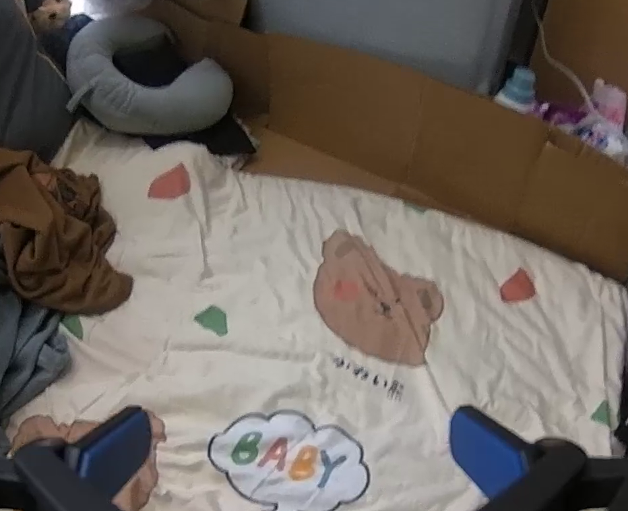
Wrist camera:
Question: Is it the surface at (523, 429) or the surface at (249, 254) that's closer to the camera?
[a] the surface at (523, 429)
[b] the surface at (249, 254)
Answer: a

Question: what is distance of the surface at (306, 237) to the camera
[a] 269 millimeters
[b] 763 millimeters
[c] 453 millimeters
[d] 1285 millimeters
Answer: b

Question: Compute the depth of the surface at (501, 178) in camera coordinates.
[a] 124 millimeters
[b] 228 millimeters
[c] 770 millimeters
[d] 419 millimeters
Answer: c

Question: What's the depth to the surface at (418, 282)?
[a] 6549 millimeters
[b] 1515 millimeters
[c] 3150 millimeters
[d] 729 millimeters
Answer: d

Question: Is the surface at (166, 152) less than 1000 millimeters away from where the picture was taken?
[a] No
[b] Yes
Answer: b

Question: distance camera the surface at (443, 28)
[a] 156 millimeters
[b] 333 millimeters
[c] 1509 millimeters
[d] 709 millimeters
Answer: d

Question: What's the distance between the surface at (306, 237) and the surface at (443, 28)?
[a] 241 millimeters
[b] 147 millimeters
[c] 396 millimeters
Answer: c

